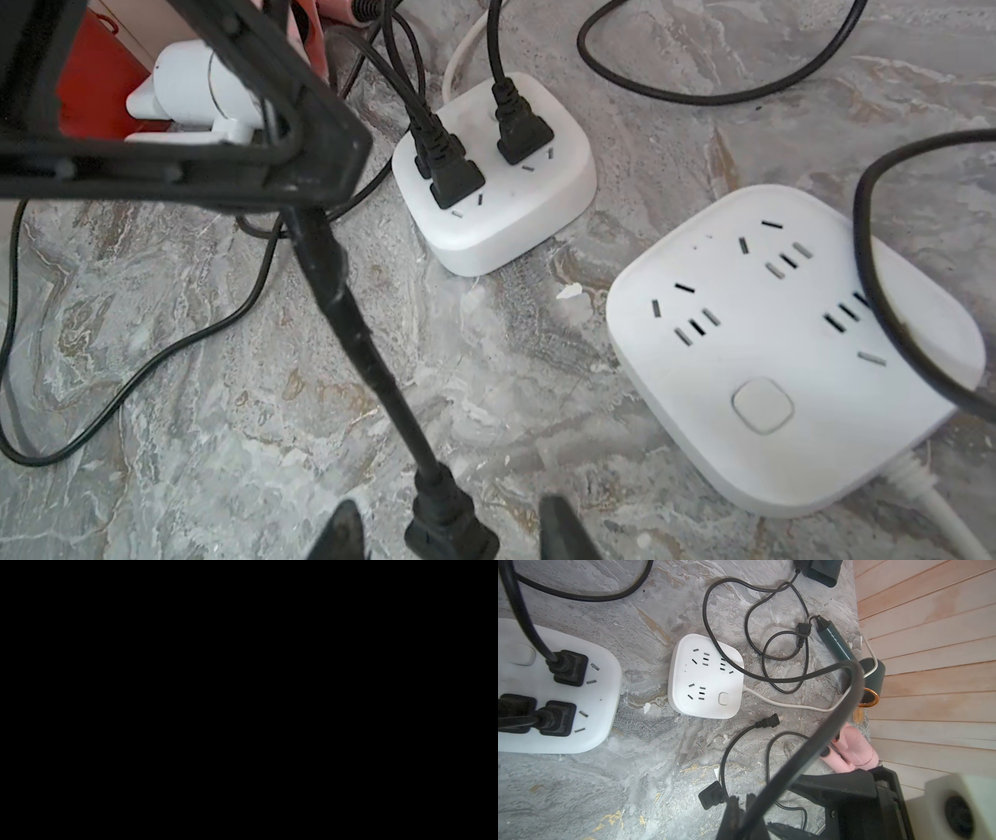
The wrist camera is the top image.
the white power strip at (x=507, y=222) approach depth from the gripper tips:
6.6 in.
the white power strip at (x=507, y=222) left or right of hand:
Right.
